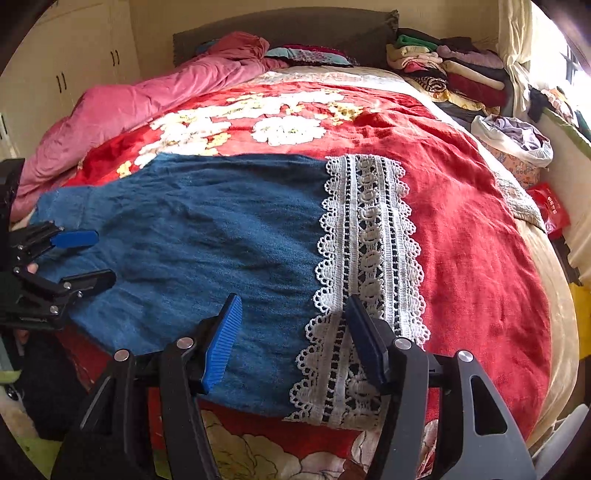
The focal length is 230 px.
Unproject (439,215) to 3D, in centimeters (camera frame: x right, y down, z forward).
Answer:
(12.4, -2.3, 16.3)

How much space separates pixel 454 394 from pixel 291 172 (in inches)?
7.41

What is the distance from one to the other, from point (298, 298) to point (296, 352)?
32 mm

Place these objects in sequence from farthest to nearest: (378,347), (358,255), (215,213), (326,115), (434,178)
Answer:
(326,115)
(434,178)
(215,213)
(358,255)
(378,347)

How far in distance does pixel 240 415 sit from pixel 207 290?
8.1 cm

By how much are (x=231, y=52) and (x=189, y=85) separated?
75.2cm

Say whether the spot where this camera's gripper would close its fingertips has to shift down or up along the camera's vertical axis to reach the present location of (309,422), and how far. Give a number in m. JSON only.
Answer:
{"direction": "down", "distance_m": 0.046}

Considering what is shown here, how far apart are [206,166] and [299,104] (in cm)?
26.0

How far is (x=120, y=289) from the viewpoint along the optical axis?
139mm

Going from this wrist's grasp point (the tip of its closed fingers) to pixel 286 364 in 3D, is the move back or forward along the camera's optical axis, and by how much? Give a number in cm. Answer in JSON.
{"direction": "back", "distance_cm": 2.4}

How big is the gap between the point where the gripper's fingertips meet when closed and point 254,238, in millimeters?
55

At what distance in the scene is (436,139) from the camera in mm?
234

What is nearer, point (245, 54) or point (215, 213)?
point (215, 213)

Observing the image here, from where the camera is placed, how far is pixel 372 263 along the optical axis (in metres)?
0.129

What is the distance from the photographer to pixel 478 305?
0.373 feet

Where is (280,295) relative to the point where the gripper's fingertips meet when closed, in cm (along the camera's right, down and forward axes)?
(-0.8, -0.6, 0.2)

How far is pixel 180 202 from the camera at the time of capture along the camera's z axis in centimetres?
18.2

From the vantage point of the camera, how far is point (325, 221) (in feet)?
0.509

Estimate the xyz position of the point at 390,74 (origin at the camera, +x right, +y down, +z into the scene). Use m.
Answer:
(0.577, -0.996, 0.977)

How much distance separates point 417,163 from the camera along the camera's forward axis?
212 millimetres

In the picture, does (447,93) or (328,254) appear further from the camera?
(447,93)

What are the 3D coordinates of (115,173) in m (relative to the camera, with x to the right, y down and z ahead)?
(-0.297, -0.115, 0.280)

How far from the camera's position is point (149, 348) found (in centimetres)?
11.4

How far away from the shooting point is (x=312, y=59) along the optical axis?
120.9 cm

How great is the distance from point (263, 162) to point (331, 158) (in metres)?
0.063

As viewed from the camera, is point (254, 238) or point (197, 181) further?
point (197, 181)

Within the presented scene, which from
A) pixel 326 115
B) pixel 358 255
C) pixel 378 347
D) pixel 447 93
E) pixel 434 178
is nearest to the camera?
pixel 378 347
